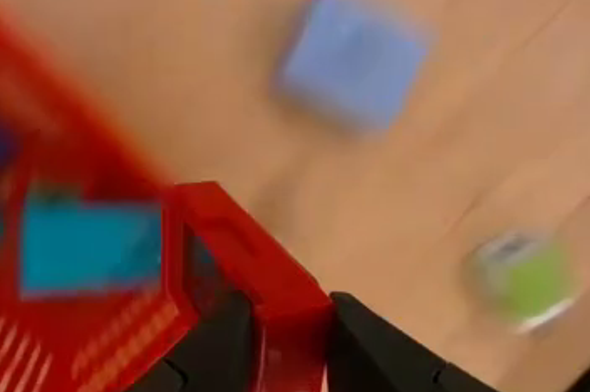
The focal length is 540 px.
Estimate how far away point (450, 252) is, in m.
0.295
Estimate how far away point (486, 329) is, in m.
0.312
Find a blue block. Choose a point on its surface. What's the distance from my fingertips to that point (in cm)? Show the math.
Where the fingertips would meet: pixel (283, 316), depth ≈ 11.0 cm
Blue block: pixel (356, 56), depth ≈ 23.1 cm
Forward = object depth - fingertip depth = 23.1 - 11.0 = 12.1 cm
Right of the fingertips ≈ 4.2 cm
Down from the fingertips ≈ -9.0 cm
Straight-line distance = √(forward² + right² + down²) = √(12.1² + 4.2² + (-9.0)²) = 15.7 cm
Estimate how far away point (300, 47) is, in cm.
22.5
